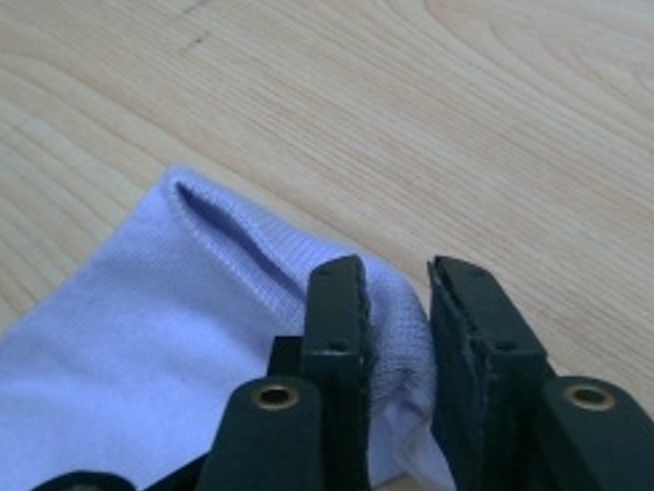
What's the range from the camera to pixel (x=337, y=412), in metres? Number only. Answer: 0.073
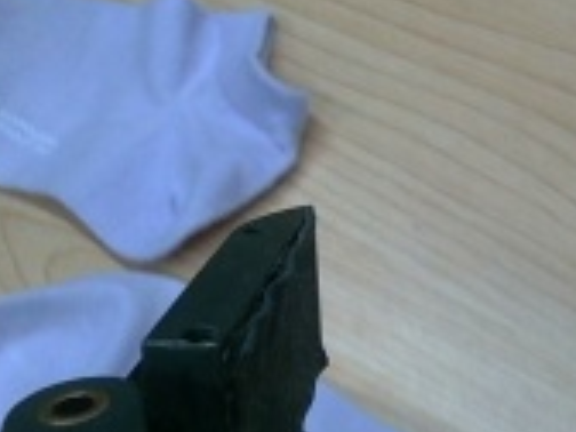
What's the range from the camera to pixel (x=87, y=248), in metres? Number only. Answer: 0.233
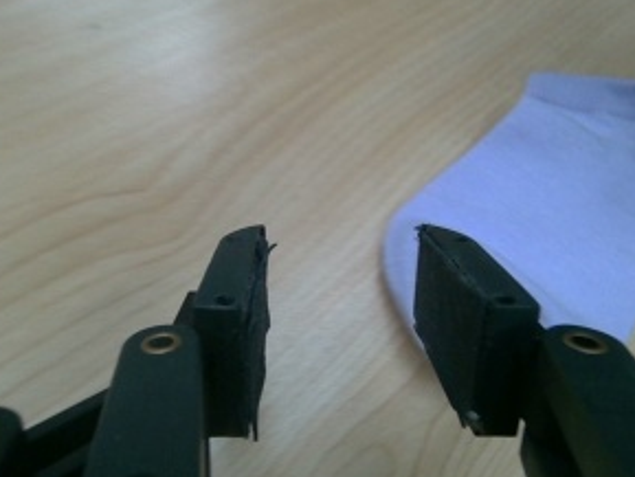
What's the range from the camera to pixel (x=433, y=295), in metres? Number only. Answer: 0.096
